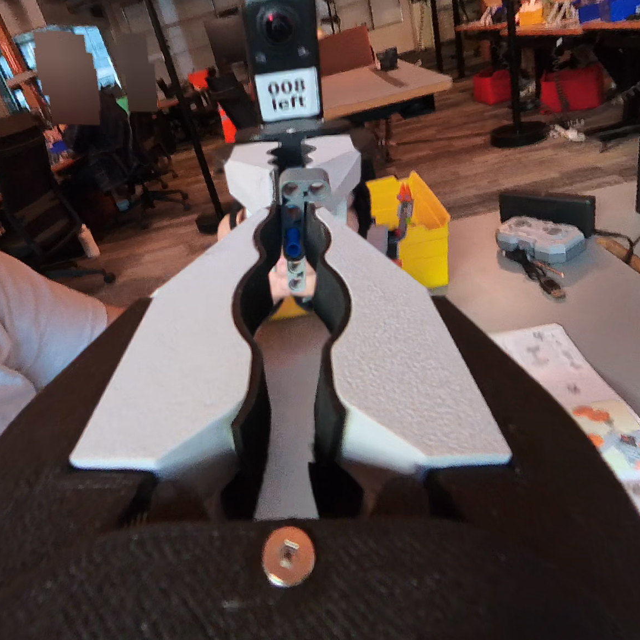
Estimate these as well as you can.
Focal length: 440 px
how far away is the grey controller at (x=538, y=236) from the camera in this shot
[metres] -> 0.60 m.
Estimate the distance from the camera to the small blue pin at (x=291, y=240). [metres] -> 0.14 m.
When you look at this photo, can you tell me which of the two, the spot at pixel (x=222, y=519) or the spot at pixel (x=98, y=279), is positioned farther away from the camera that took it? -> The spot at pixel (x=98, y=279).
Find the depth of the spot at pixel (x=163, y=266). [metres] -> 2.74 m.
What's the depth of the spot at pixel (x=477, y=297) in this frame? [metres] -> 0.58 m.
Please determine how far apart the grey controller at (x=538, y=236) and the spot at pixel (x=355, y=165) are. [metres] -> 0.50 m.
